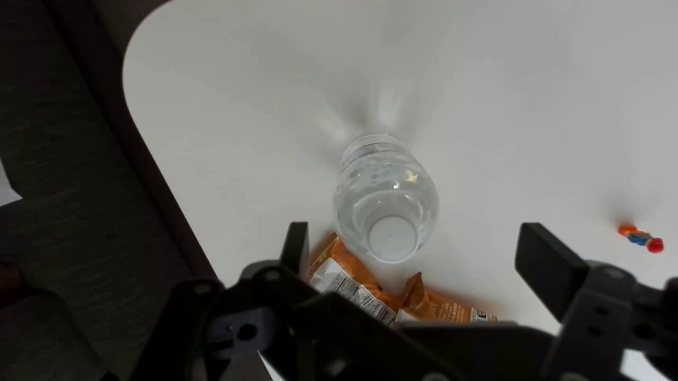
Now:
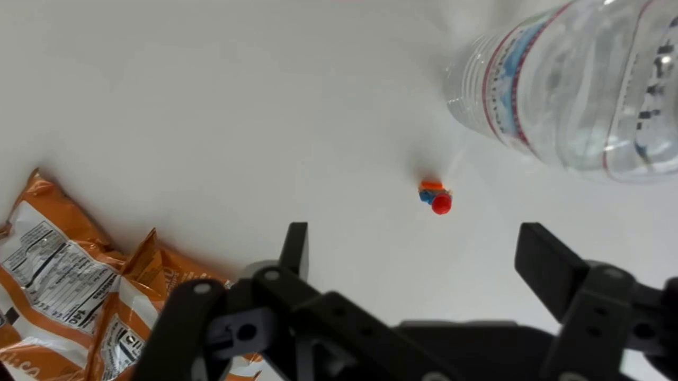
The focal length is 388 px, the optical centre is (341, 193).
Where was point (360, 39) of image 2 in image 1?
[583, 130]
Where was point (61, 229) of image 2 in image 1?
[351, 277]
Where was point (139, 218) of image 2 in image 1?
[400, 265]
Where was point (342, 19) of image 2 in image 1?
[571, 117]
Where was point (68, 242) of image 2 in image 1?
[358, 286]
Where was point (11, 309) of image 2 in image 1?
hidden
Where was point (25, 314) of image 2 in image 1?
hidden
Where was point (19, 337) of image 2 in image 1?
hidden
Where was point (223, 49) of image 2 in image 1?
[481, 141]
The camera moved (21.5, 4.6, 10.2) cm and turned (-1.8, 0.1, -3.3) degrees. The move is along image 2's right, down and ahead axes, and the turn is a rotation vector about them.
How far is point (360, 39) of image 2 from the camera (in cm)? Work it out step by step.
Match in image 1: (583, 130)
Lens distortion: small
Without the rotation = (583, 130) rotated by (1.8, -0.1, 3.3) degrees = (587, 132)
Parallax in x = 587 - 360 = 227 px
Pixels from centre = 587 - 341 = 246 px
Depth = (focal length × move right - pixels from centre × move ahead) / parallax = (388 × 21.5 - 246 × 10.2) / 227 = (8342 - 2509.2) / 227 = 5832.8 / 227 = 25.7 cm
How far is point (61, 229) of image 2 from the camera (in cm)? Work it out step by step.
Match in image 1: (351, 277)
Lens distortion: small
Without the rotation = (351, 277) rotated by (1.8, -0.1, 3.3) degrees = (346, 265)
Parallax in x = 346 - 61 = 285 px
Pixels from centre = 346 - 341 = 5 px
Depth = (focal length × move right - pixels from centre × move ahead) / parallax = (388 × 21.5 - 5 × 10.2) / 285 = (8342 - 51) / 285 = 8291 / 285 = 29.1 cm
